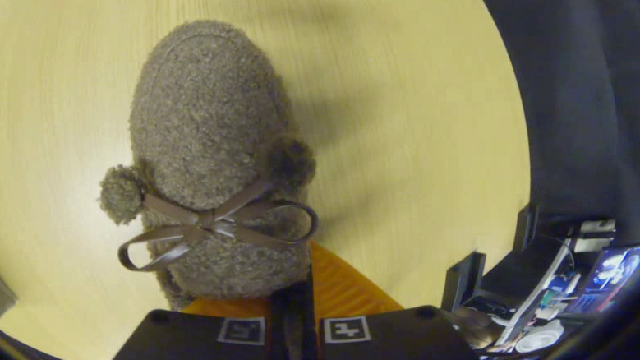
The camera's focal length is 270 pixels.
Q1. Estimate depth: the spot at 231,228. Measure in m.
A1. 0.091 m

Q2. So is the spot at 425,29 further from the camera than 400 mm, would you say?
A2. no

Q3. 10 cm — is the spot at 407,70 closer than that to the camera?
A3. no

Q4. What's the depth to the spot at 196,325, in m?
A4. 0.065 m

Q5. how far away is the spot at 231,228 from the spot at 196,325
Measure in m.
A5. 0.042 m

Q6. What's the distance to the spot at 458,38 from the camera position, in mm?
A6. 240 mm

